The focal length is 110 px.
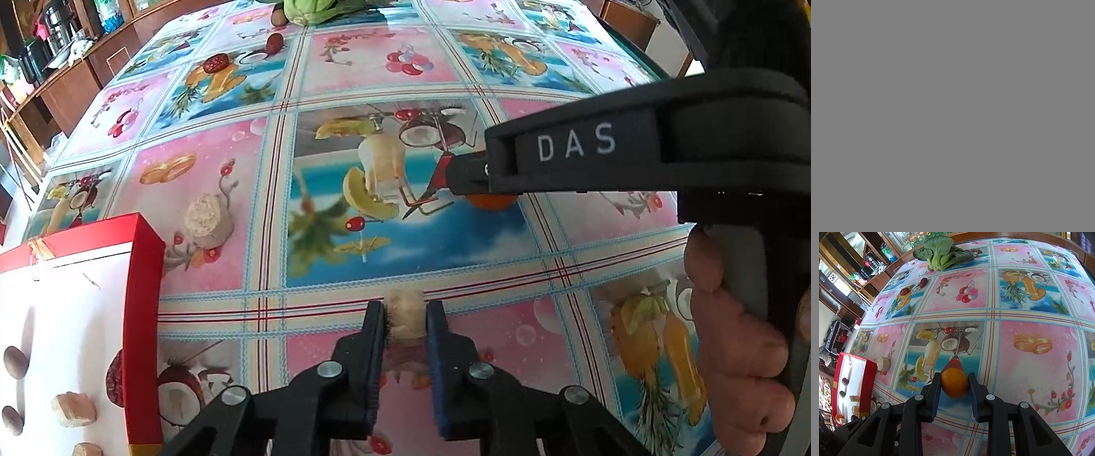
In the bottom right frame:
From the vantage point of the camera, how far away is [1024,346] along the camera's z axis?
4.73 inches

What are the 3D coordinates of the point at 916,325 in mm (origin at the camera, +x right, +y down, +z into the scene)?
(-73, -33, 196)

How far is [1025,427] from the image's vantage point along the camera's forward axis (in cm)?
4.5

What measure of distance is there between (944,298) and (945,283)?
5.5 cm

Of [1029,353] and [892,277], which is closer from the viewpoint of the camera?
[1029,353]

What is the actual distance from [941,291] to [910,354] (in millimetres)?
138

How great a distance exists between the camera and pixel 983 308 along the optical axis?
16.3cm

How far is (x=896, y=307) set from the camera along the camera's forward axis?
0.261 metres

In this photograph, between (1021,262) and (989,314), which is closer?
(989,314)

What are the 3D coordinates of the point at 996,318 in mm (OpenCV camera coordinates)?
(54, -35, 148)

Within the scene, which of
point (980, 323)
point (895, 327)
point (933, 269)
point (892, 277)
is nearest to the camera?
point (980, 323)

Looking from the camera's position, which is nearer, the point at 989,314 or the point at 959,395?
the point at 959,395

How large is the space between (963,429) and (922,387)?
0.077m

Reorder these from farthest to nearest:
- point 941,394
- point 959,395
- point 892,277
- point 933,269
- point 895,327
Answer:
point 892,277
point 933,269
point 895,327
point 941,394
point 959,395

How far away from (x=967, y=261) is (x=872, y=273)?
145.6 centimetres

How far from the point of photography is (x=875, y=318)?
11.49 inches

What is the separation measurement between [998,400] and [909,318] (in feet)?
0.688

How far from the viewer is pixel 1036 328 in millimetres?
123

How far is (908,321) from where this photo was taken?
21.2 centimetres

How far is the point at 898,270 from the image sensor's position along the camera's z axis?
0.418 meters

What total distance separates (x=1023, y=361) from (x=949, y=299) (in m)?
0.160

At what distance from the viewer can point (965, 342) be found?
5.86 inches

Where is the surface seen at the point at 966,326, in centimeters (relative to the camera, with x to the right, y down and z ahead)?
(1.3, -2.4, 15.8)
